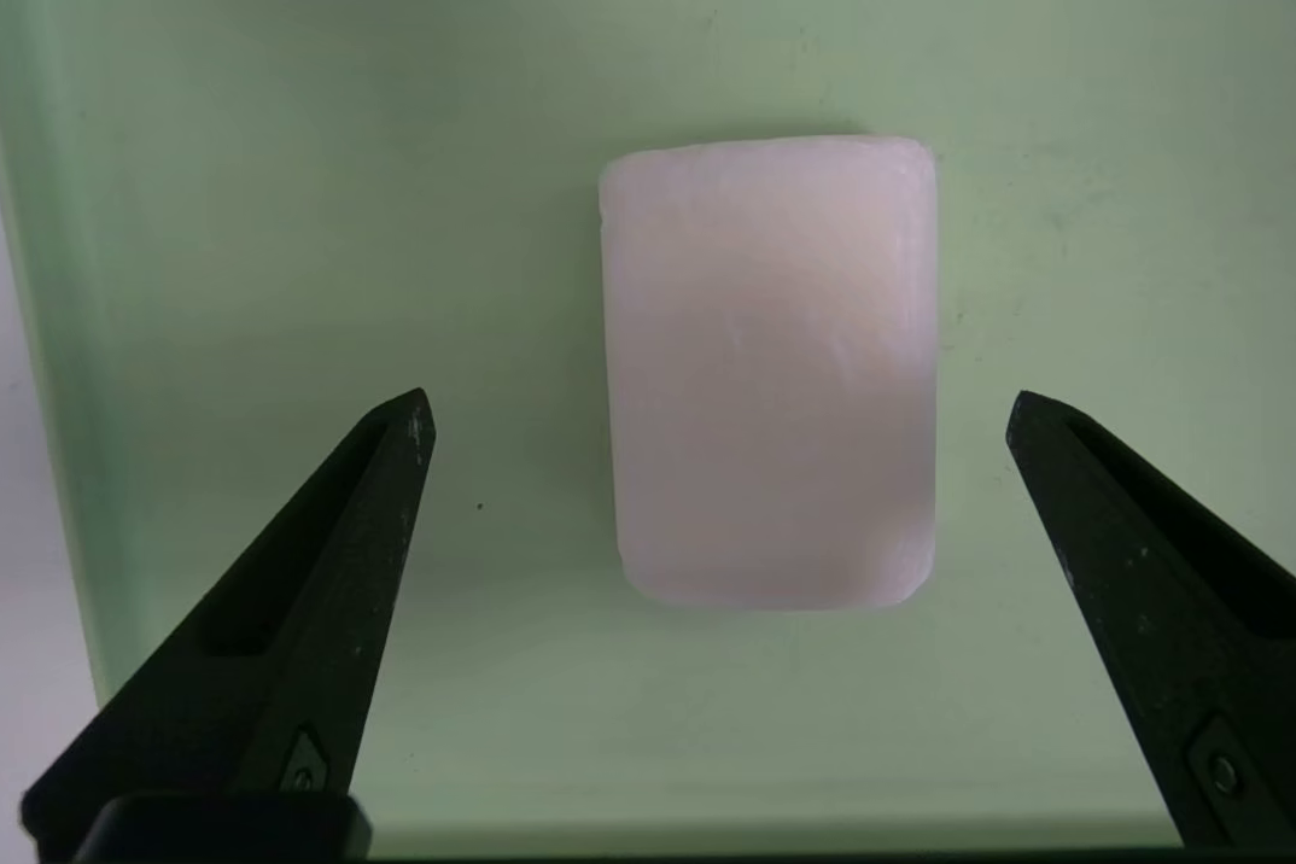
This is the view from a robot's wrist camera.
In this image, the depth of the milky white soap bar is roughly 0.14 m.
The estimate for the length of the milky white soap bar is 0.09 m.
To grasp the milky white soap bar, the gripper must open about 0.06 m.
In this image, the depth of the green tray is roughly 0.17 m.
